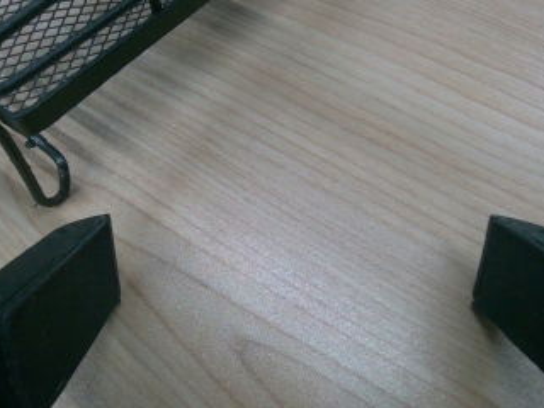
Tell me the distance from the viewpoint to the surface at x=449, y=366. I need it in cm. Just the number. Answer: 10.5
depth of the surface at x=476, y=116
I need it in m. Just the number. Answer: 0.147
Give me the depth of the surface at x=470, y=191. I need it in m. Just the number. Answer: 0.132
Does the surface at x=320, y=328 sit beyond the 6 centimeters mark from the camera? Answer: Yes
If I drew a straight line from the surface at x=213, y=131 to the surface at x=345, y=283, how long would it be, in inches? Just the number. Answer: 3.0
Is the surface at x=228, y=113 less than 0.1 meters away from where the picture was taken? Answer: No
